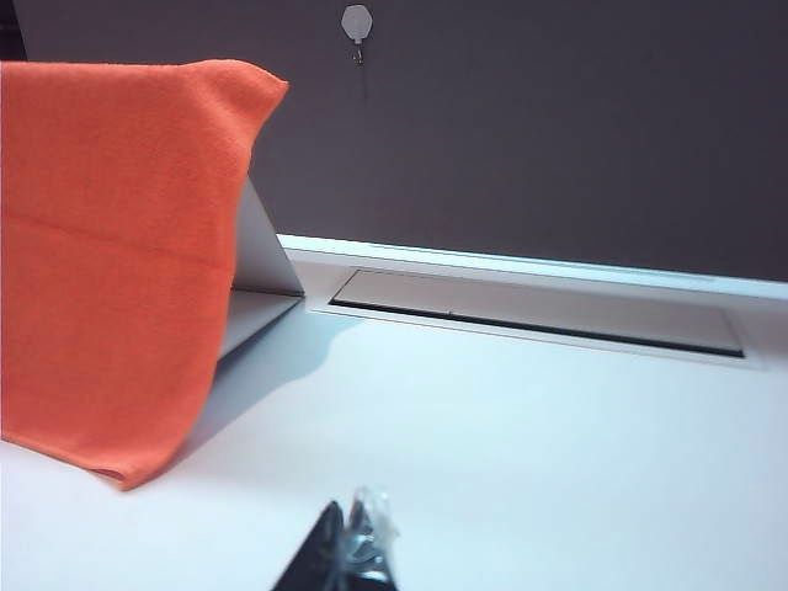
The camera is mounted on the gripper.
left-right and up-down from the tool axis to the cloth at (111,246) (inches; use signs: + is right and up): -7, -3
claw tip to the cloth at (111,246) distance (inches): 13
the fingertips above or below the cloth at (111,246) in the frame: below
